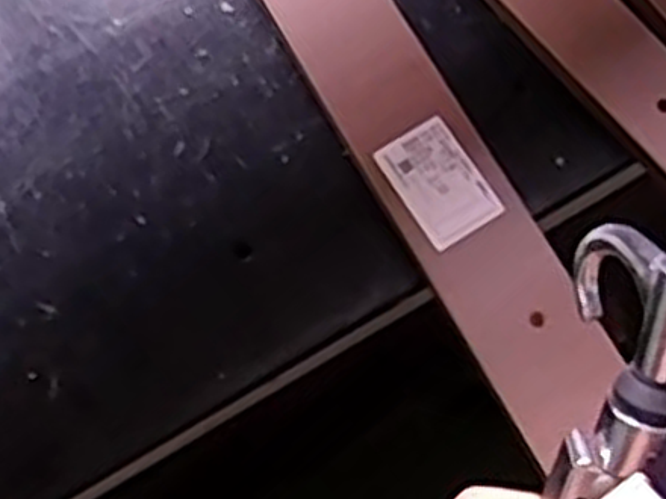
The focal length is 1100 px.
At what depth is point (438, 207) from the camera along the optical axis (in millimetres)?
548

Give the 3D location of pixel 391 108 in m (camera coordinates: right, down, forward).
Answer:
(0.030, -0.074, 0.563)

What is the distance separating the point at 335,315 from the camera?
554 mm

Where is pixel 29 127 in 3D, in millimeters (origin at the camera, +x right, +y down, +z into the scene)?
(-161, -65, 582)

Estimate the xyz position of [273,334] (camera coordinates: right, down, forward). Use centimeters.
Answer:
(-3.0, 4.1, 55.0)

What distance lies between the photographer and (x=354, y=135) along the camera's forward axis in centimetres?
56.1

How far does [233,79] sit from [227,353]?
5.90 inches

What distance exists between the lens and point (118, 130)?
583 millimetres

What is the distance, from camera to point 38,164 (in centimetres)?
57.6

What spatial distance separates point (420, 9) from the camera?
59.8 cm

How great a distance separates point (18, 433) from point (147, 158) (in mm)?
151

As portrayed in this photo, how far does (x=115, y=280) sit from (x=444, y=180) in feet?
0.564

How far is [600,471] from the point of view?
27.4 cm

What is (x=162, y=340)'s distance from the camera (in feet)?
1.789

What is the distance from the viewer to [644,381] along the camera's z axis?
26.3cm
